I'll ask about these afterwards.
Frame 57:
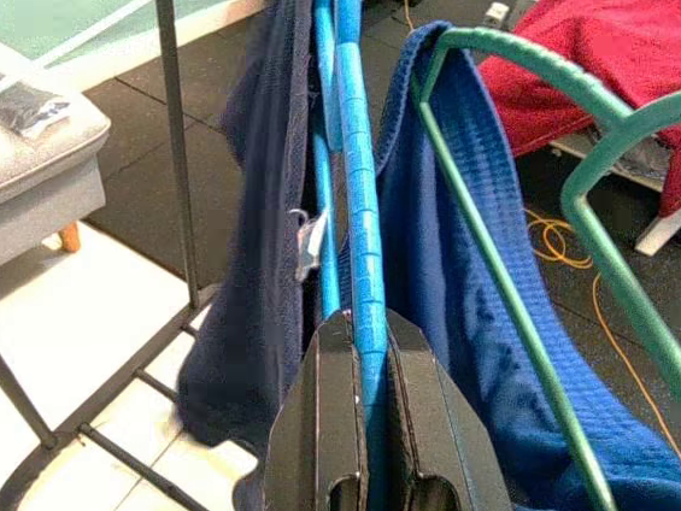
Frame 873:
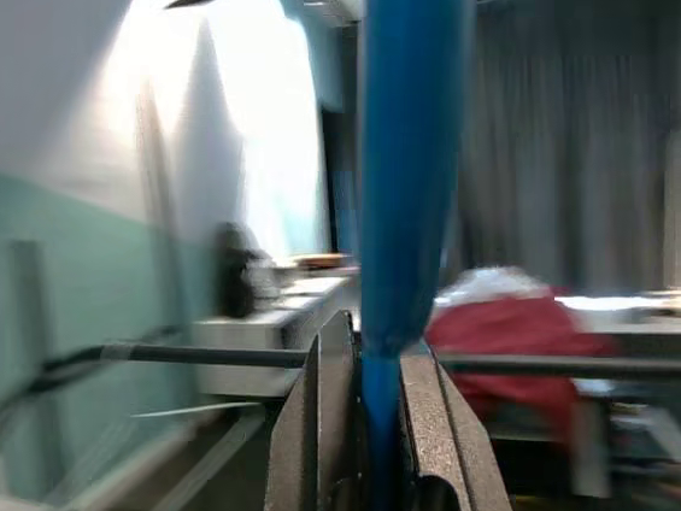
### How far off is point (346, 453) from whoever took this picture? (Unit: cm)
6.9 cm

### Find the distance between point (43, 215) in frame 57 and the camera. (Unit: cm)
82.4 cm

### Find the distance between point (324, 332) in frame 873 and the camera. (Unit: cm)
9.2 cm

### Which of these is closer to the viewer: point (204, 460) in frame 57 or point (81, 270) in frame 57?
point (204, 460) in frame 57

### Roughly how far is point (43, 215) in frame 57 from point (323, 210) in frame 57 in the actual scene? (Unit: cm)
85.0 cm

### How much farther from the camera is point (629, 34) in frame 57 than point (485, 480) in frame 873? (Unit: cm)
97.6 cm

